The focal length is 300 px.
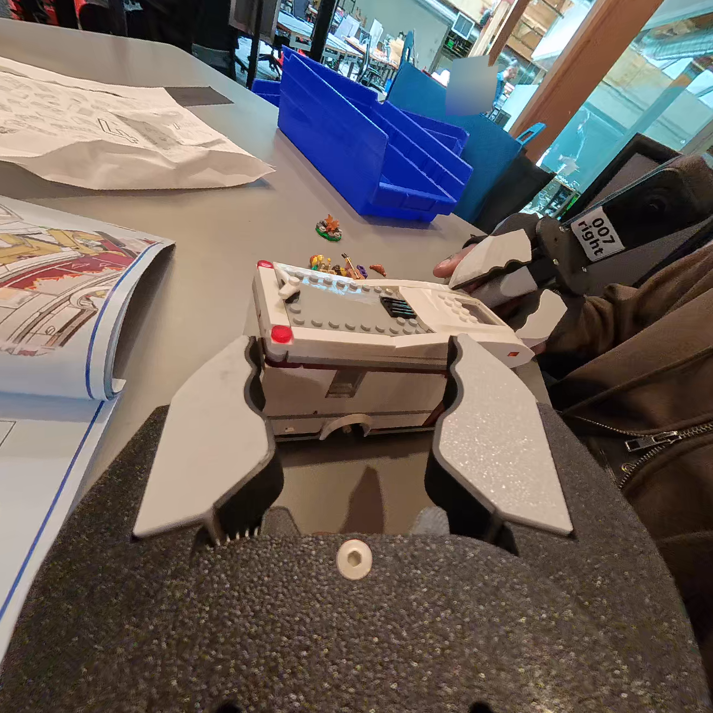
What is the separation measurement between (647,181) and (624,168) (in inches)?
25.55

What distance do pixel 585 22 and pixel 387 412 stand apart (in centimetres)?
193.0

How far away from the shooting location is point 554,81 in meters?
1.276

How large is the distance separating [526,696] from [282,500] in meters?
0.137

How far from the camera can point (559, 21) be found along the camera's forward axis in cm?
428.0

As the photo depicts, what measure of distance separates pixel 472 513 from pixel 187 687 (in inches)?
2.17

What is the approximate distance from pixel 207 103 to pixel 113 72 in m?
0.116

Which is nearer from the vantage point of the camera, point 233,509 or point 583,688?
point 583,688

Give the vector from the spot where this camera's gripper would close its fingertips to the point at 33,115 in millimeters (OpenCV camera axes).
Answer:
(-266, -189, 103)

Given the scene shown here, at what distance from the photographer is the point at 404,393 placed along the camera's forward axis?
0.543ft

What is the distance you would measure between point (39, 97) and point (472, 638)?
0.469m

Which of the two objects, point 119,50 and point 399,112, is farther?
point 399,112

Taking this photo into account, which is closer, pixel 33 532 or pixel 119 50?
pixel 33 532

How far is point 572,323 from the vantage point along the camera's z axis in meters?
0.238

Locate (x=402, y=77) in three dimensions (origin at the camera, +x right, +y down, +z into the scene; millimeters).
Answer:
(121, -736, 789)

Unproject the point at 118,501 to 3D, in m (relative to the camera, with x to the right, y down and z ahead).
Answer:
(-0.049, 0.030, 0.062)

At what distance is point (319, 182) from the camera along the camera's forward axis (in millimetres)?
448

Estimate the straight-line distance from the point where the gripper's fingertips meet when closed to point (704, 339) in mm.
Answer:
304

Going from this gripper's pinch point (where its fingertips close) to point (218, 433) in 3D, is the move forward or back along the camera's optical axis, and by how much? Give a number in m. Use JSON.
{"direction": "back", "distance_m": 0.067}

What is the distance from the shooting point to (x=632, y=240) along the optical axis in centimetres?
22.8

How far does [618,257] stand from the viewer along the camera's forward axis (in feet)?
2.206

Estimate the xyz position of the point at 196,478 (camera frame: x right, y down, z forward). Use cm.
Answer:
(-3.6, 2.7, 6.7)

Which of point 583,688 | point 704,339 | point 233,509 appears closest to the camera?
point 583,688

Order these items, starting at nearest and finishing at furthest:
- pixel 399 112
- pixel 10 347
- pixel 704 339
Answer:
pixel 10 347 < pixel 704 339 < pixel 399 112

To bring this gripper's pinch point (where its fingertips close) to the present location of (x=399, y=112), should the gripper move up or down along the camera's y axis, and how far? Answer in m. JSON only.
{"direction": "up", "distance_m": 0.448}

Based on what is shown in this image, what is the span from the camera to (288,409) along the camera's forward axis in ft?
0.473

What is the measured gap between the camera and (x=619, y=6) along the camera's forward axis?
111.3cm
